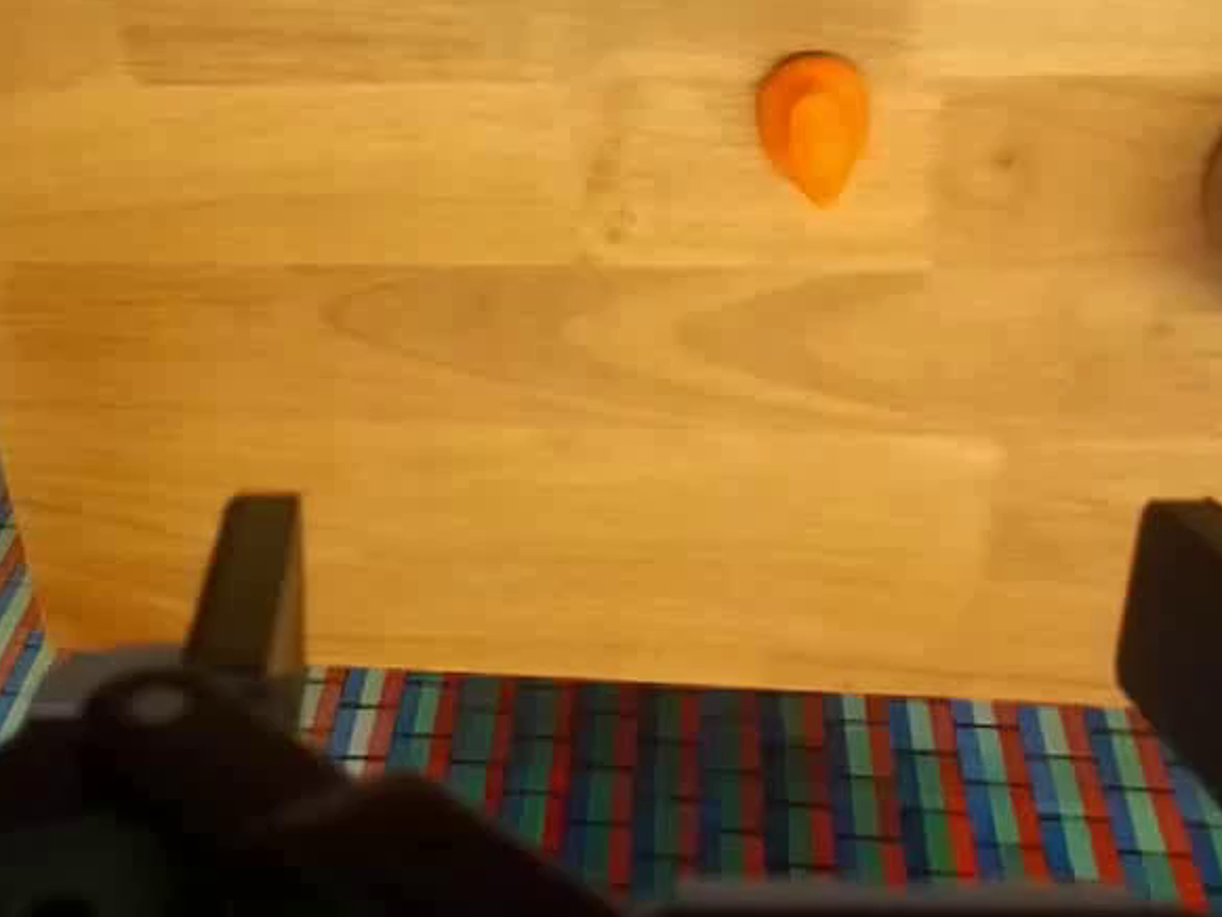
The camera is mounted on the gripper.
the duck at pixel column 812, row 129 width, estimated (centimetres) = 3.9
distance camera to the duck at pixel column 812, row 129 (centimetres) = 52.3
